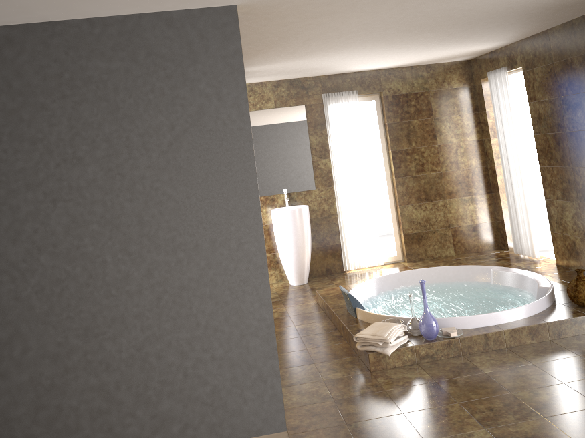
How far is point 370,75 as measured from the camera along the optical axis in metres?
7.37

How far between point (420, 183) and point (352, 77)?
1618mm

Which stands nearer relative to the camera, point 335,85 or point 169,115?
point 169,115

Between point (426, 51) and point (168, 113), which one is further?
point (426, 51)

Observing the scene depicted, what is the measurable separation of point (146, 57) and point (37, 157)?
846 mm

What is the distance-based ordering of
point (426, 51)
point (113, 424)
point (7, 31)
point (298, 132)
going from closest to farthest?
point (7, 31)
point (113, 424)
point (426, 51)
point (298, 132)

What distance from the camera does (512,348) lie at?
442cm

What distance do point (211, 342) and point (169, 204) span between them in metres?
0.82

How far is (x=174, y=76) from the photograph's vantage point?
3.34m

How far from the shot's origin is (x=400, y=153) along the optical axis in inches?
296

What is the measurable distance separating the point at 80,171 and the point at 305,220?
3972 millimetres

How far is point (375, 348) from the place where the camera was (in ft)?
14.2

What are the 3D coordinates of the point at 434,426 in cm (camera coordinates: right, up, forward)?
(76, -109, 347)

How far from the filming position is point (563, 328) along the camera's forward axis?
14.8ft

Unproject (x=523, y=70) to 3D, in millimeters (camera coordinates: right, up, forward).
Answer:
(2611, 1657, 6394)

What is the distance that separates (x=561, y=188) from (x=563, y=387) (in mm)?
3039

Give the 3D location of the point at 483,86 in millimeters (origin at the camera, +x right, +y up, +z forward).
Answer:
(2484, 1703, 7394)

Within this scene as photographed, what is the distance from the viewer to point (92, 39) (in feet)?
10.7

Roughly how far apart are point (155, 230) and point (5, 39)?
4.65 ft

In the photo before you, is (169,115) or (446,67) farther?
(446,67)

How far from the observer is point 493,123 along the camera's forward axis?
7456mm

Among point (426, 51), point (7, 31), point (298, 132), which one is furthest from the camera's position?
point (298, 132)

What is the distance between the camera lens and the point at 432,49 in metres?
6.22
